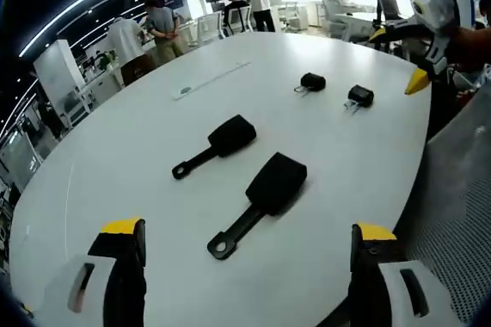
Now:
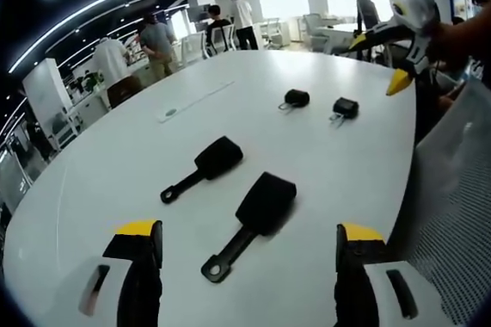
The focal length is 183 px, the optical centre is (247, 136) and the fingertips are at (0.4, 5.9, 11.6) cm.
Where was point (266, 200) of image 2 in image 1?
[276, 181]
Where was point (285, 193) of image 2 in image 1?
[296, 175]
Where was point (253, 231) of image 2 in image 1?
[261, 210]
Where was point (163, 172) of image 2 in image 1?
[176, 148]
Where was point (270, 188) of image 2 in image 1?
[281, 170]
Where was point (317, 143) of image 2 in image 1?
[330, 128]
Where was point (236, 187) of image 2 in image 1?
[248, 165]
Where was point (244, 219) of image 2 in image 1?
[253, 198]
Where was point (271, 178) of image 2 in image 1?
[282, 159]
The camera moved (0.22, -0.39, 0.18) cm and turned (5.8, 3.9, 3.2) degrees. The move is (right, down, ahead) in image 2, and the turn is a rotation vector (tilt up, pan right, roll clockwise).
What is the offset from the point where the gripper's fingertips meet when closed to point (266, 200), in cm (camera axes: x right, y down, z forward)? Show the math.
Match in image 1: (276, 181)
Lens distortion: small
With the camera's turn undone = (276, 181) rotated by (-5.8, -3.9, -3.2) degrees = (267, 199)
Parallax in x = 267 - 266 = 1 px, too small to triangulate
Estimated depth ~ 20.2 cm
Right of the camera ~ 2.2 cm
Down from the camera ~ 7.4 cm
From the fingertips = (right, down, depth) - fingertips = (2.2, 7.4, 20.2) - (0.4, 5.9, 11.6) = (1.8, 1.5, 8.6) cm
Between the fingers? no
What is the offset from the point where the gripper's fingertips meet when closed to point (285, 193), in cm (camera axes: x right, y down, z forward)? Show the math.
Match in image 1: (296, 175)
Lens distortion: small
With the camera's turn undone = (296, 175) rotated by (-5.8, -3.9, -3.2) degrees = (287, 192)
Parallax in x = 287 - 285 = 2 px, too small to triangulate
Estimated depth ~ 20.2 cm
Right of the camera ~ 4.4 cm
Down from the camera ~ 6.6 cm
From the fingertips = (right, down, depth) - fingertips = (4.4, 6.6, 20.2) - (0.4, 5.9, 11.6) = (4.0, 0.7, 8.6) cm
Between the fingers? no
